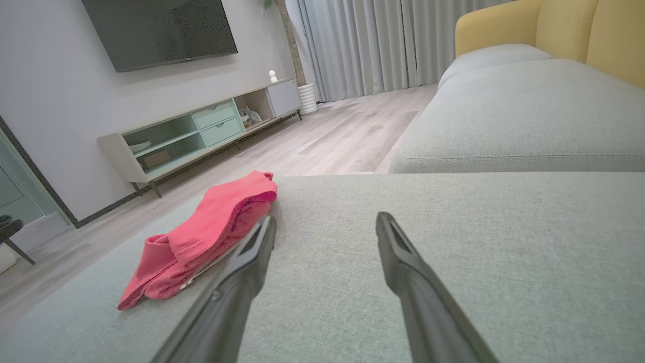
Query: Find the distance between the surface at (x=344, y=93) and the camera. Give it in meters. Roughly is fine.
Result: 3.8 m or so.
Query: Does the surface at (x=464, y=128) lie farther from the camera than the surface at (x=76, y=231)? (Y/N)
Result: N
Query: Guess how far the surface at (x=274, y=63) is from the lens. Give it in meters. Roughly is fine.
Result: The surface at (x=274, y=63) sits about 3.1 m away.
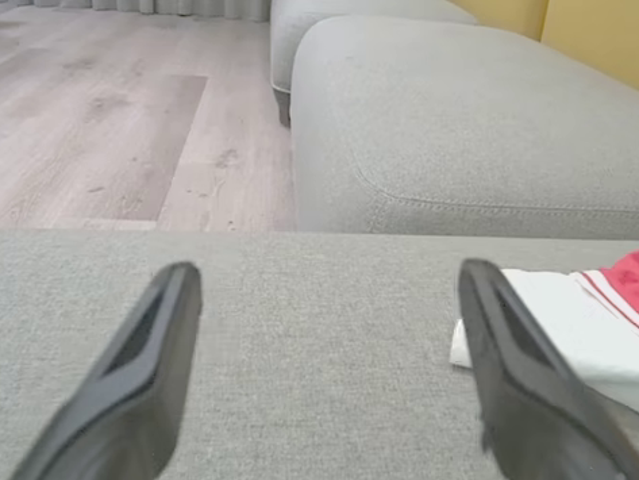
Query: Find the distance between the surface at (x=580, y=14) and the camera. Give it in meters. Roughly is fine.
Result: 1.4 m or so.
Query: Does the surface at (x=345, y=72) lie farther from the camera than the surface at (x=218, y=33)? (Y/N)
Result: N
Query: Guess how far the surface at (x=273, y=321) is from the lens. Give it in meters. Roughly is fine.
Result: The surface at (x=273, y=321) sits about 0.3 m away.
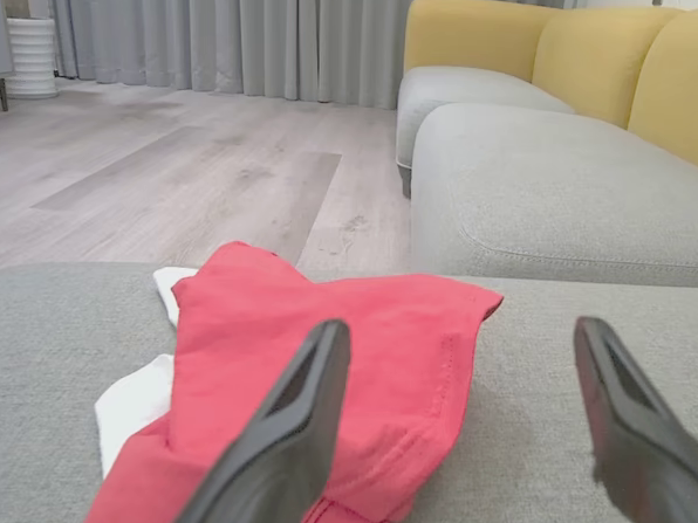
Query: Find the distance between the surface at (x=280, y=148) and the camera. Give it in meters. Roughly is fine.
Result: 2.5 m or so.
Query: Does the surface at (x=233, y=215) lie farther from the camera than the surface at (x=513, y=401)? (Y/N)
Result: Y
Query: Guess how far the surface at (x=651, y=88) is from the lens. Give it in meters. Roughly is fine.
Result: The surface at (x=651, y=88) sits about 1.4 m away.
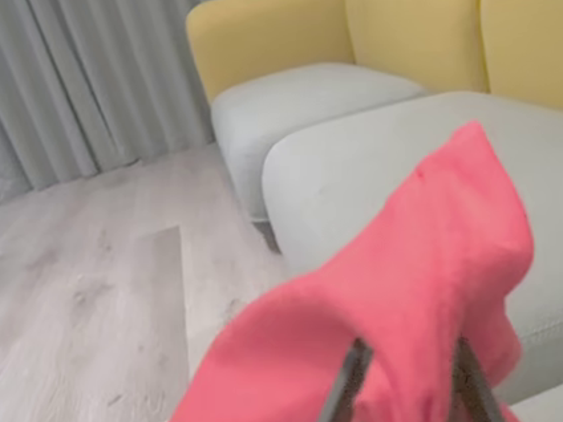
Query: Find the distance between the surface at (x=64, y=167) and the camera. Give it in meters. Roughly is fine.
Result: 3.6 m or so.
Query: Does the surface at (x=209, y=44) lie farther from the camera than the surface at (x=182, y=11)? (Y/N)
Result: N
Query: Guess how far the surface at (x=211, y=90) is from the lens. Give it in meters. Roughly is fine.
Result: The surface at (x=211, y=90) sits about 2.8 m away.
